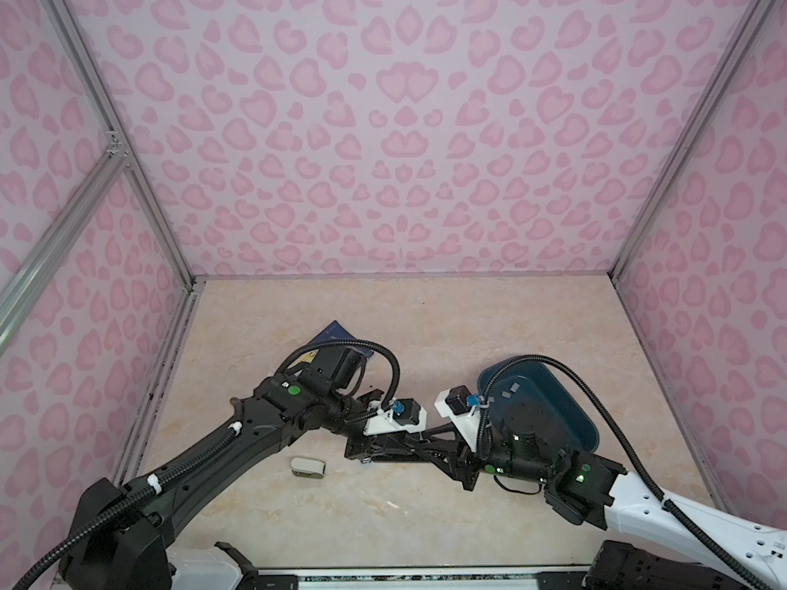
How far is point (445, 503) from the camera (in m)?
0.85
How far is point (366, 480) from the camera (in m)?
0.88
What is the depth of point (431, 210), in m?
1.12
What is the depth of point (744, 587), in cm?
51.2
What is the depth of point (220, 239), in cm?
117.9
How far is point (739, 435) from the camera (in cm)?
87.2
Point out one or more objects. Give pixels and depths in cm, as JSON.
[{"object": "aluminium diagonal frame bar", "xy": [100, 176], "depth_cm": 86.8}]
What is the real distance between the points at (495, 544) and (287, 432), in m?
0.49
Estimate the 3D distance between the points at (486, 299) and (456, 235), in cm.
18.7
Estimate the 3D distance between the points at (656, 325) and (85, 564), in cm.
120.7
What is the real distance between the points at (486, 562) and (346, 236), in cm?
79.0
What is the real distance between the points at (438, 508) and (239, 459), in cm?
48.2
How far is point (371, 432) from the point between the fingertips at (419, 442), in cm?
10.8
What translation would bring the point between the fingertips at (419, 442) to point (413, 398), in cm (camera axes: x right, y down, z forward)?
-1.8, -9.2, -10.5
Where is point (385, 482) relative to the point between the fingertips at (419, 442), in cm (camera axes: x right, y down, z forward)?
-5.4, 12.1, 15.1
